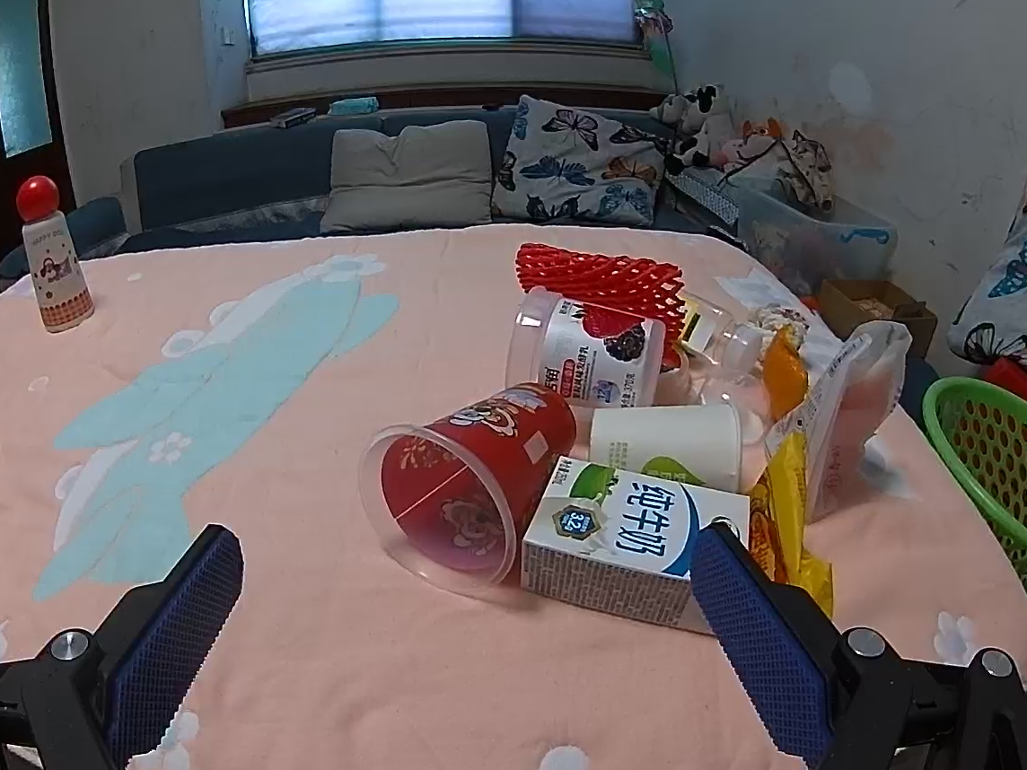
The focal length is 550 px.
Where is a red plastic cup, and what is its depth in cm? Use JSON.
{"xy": [450, 490], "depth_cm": 31.4}
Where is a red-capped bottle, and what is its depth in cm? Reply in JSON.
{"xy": [60, 287], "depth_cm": 53.8}
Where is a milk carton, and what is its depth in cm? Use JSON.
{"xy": [609, 538], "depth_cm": 24.3}
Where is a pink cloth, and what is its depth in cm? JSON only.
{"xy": [370, 713], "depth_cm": 21.1}
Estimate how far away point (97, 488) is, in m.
0.333
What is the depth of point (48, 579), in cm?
25.8
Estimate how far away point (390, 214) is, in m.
1.828
